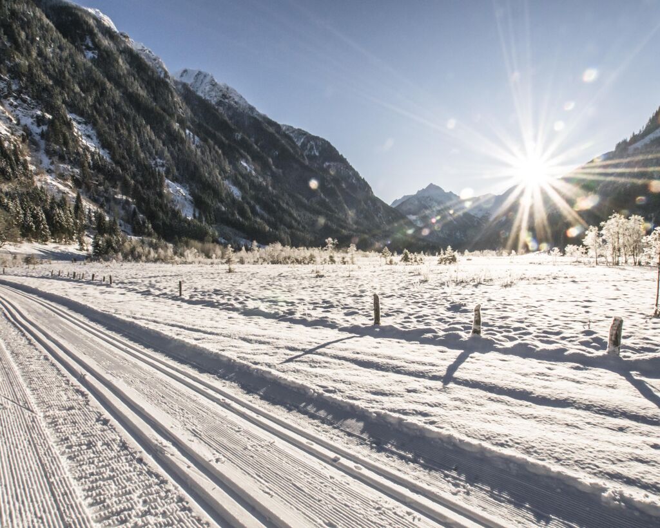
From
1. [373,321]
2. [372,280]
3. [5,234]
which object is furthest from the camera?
[5,234]

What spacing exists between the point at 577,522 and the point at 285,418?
2686mm

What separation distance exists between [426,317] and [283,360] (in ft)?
14.5

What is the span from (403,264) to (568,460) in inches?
1034

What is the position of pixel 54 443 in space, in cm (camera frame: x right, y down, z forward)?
(-268, 175, 292)

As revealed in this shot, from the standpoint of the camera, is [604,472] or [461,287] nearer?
[604,472]

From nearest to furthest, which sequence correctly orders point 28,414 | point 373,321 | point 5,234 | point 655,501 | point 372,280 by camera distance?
point 655,501
point 28,414
point 373,321
point 372,280
point 5,234

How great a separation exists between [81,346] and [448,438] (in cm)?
702

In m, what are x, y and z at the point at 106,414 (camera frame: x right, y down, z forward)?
(-2.57, 1.73, 3.45)

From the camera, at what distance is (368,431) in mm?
3309

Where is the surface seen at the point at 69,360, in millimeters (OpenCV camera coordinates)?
(-4478, 1666, 5164)

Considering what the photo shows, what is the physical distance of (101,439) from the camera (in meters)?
2.99

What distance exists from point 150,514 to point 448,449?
2.60 meters

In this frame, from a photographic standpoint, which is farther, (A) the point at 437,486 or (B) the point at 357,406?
(B) the point at 357,406

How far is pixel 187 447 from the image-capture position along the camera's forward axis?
2.89 meters

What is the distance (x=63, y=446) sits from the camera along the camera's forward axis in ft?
9.45

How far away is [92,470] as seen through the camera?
2572 millimetres

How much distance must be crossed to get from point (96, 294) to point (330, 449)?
1614 centimetres

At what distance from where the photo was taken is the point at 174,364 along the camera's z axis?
209 inches

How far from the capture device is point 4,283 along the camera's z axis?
19359 millimetres

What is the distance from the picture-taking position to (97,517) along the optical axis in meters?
2.11

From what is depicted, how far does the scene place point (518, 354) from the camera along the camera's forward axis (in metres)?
5.52

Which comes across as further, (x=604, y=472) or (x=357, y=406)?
(x=357, y=406)
